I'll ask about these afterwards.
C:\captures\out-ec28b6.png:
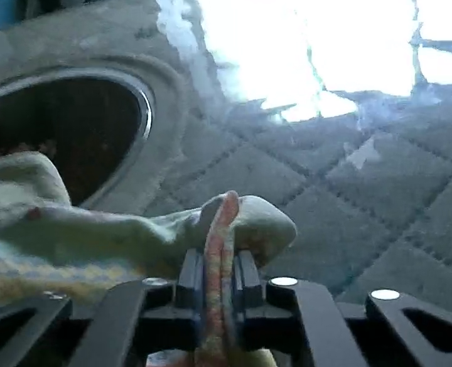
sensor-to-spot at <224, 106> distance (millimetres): 300
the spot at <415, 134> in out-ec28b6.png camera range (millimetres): 237
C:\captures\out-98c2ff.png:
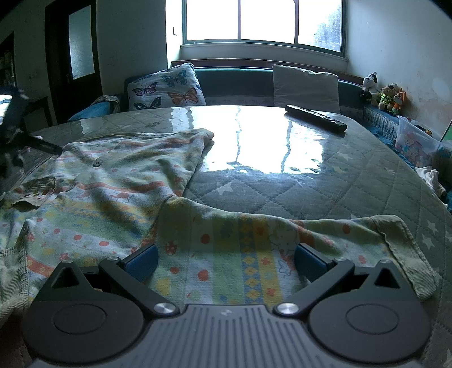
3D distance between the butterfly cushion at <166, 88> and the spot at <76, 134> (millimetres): 1264
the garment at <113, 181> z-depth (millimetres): 241
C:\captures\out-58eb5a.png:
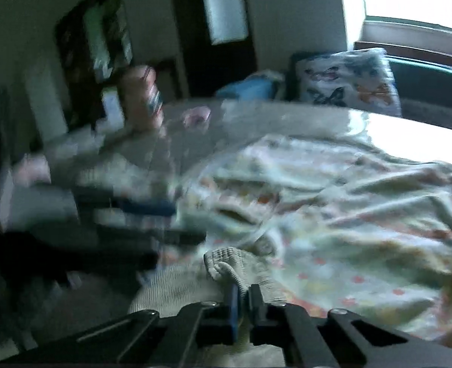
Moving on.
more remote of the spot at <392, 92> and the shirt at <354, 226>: spot at <392, 92>
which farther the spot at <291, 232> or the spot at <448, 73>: spot at <448, 73>
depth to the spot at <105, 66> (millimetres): 4058
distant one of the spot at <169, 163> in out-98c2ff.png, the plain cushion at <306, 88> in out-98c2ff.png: plain cushion at <306, 88> in out-98c2ff.png
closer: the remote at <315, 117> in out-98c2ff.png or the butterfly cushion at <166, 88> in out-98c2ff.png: remote
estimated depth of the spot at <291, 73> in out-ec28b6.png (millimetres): 319
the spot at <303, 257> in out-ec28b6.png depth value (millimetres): 191
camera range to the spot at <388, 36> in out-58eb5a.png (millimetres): 1937
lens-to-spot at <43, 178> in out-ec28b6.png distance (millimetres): 245
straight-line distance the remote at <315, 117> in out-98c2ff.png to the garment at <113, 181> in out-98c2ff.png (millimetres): 431
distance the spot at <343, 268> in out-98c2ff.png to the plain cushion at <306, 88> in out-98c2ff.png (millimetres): 1834
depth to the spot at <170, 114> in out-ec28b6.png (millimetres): 307
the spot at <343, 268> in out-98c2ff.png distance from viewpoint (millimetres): 77
